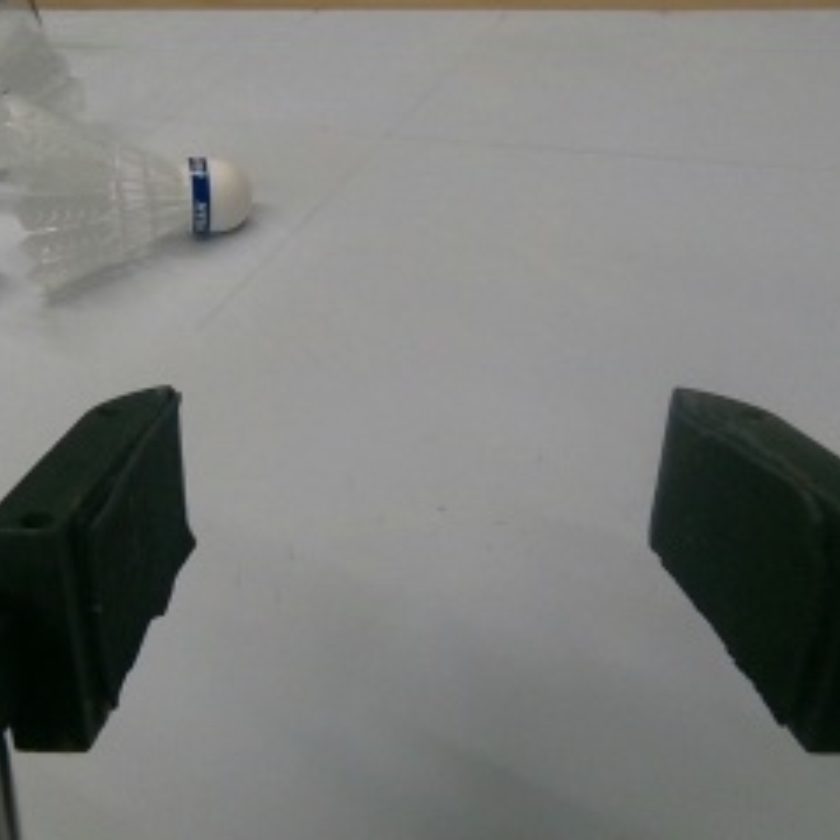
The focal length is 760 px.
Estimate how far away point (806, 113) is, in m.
0.284
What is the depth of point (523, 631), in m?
0.149
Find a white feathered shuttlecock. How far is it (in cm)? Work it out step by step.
Pixel: (110, 197)
Endpoints: (24, 195), (232, 167)
Size in pixels = √((232 - 24)² + (195 - 167)²) = 210 px
Real size ≈ 6.9 cm
Depth = focal length · real size / size in pixels = 760 · 6.9 / 210 = 25.0 cm
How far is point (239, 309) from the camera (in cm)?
24.1
